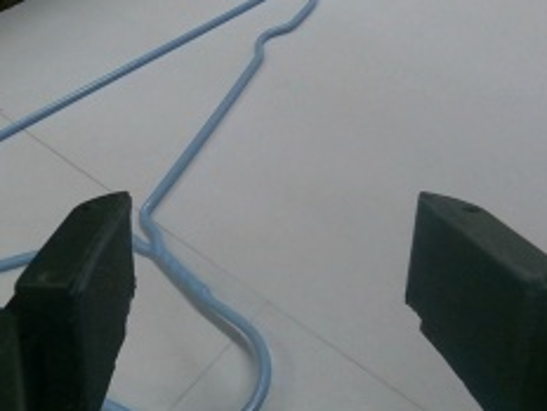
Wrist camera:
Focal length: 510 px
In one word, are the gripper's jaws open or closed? Open.
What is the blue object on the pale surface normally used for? Hanging clothes
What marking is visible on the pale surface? Thin, dark straight lines
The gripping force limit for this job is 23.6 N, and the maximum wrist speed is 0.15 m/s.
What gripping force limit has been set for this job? The gripping force limit for this job is 23.6 N.
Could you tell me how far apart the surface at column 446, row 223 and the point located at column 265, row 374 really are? Measured in 3D, the distance from the surface at column 446, row 223 to the point located at column 265, row 374 is 108 mm.
